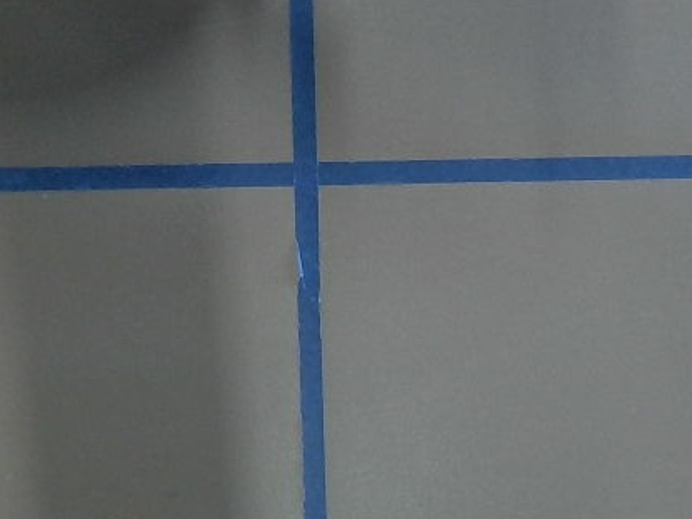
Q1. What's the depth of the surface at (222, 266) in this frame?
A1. 333 millimetres

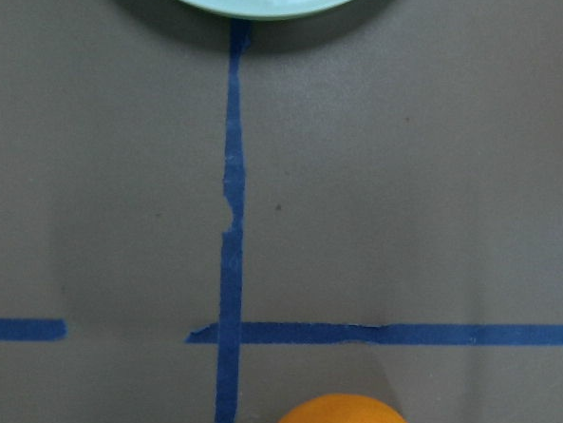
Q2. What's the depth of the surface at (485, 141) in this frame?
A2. 211 millimetres

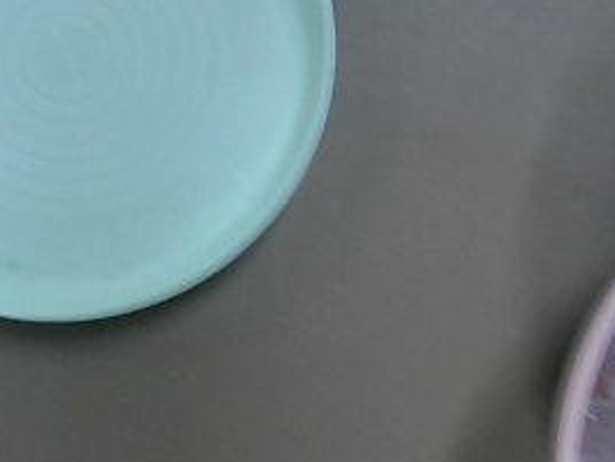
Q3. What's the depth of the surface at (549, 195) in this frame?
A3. 387 millimetres

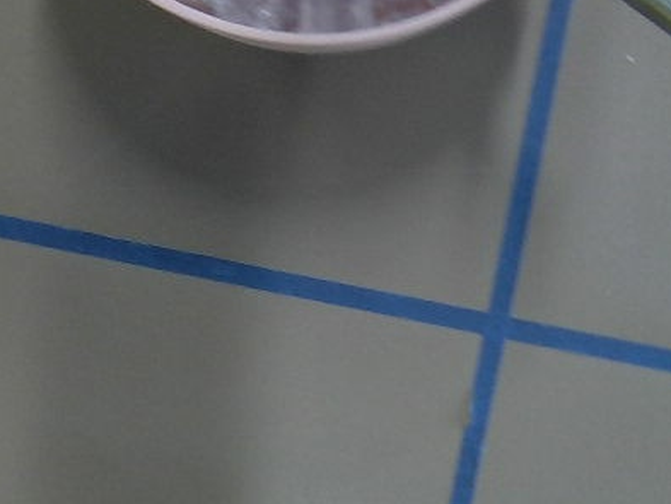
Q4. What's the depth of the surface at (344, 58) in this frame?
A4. 344 millimetres

